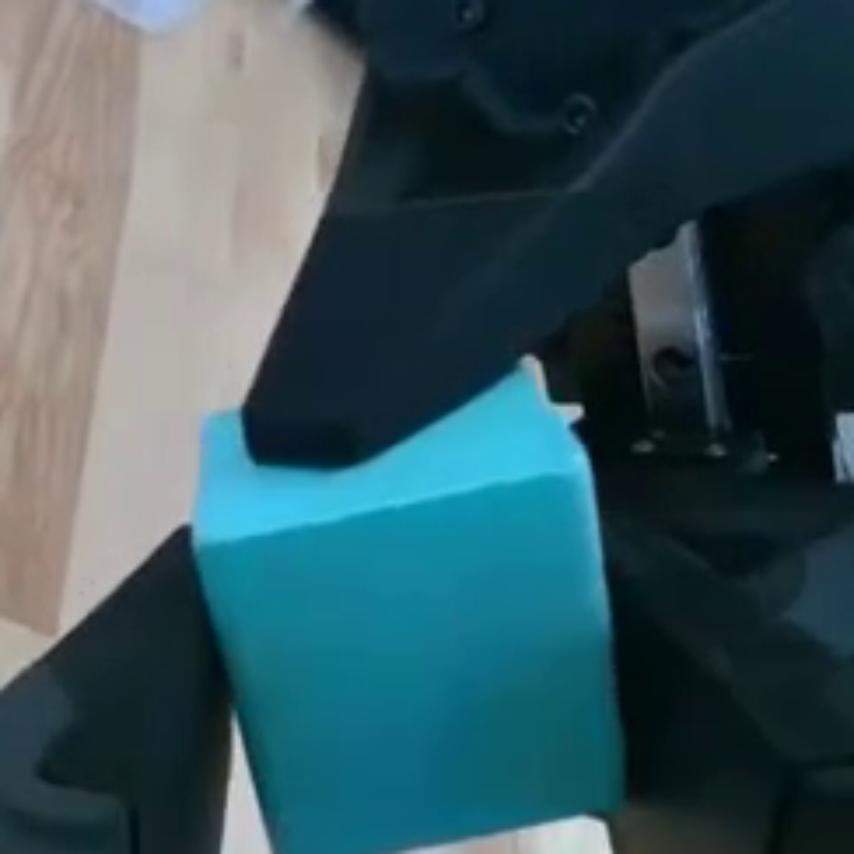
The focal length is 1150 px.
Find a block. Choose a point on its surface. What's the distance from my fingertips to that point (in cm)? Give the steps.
Where the fingertips would meet: pixel (381, 575), depth ~ 10.9 cm
Block: pixel (400, 568), depth ~ 8.5 cm
Forward = object depth - fingertip depth = 8.5 - 10.9 = -2.4 cm
Right of the fingertips ~ -0.1 cm
Down from the fingertips ~ -0.5 cm
Total distance = sqrt(forward**2 + right**2 + down**2) = sqrt((-2.4)**2 + (-0.1)**2 + (-0.5)**2) = 2.5 cm
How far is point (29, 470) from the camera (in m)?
0.31
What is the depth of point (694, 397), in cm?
15.0
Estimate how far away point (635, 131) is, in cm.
10.9
